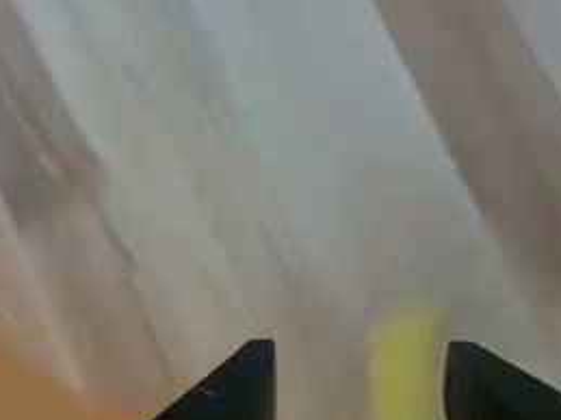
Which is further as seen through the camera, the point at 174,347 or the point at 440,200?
the point at 174,347

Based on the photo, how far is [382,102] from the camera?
167mm

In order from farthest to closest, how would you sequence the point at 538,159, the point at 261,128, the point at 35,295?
the point at 35,295 → the point at 261,128 → the point at 538,159

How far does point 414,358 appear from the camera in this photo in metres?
0.165

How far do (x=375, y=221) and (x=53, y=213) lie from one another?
9.9 cm

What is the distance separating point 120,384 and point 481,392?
0.460 ft

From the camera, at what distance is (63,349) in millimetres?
210

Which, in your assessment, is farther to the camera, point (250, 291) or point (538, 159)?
point (250, 291)

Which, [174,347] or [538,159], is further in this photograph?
[174,347]

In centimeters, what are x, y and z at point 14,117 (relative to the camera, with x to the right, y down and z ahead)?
(-8.0, -2.7, 21.4)

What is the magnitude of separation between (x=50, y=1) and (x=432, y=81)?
0.376 feet

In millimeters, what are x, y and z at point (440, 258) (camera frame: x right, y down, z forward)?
(37, 11, 162)

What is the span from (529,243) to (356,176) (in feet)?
0.141

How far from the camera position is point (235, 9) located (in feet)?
0.597

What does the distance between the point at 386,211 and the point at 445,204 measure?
0.014 metres

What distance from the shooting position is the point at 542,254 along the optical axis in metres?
0.152

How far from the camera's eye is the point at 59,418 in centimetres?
20.6

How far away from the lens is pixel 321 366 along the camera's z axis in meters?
0.175

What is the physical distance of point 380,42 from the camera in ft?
0.546

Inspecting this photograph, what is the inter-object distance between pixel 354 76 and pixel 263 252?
0.049m

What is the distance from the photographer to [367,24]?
0.167 m

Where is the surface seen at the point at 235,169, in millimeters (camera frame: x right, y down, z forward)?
(-12, -10, 184)

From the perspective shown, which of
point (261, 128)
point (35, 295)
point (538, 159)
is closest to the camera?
point (538, 159)
